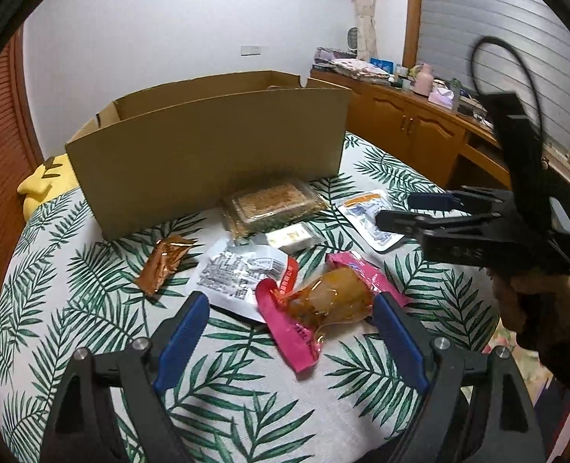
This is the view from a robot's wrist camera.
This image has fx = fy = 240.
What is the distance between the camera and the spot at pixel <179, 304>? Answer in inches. I'd say 6.7 in.
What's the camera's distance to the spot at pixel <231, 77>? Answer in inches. I'd say 14.0 in.
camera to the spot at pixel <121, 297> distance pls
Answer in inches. Close to 6.6 in.
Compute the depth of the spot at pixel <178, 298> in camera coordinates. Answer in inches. The camera is 6.9 in from the spot at pixel <178, 298>.
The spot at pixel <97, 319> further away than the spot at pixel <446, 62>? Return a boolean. False
